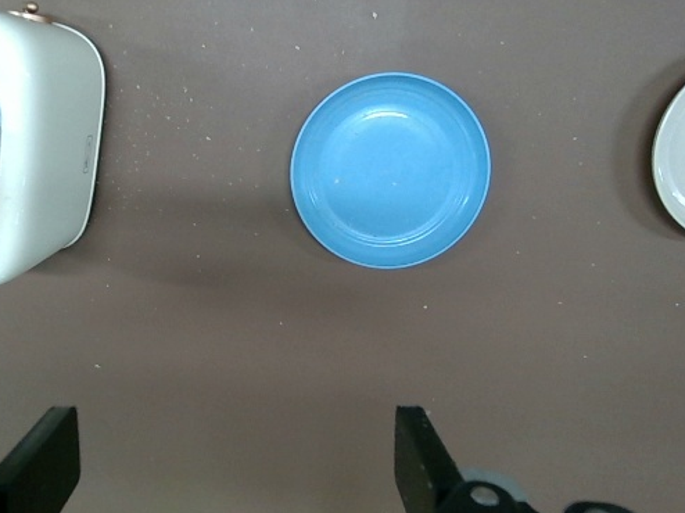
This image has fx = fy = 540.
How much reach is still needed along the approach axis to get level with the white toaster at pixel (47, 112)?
27.2 centimetres
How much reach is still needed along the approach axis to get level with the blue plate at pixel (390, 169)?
39.7 centimetres
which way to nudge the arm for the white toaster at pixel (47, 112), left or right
left
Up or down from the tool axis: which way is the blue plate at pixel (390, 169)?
up
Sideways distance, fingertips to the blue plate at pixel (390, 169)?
right: 13.1 centimetres
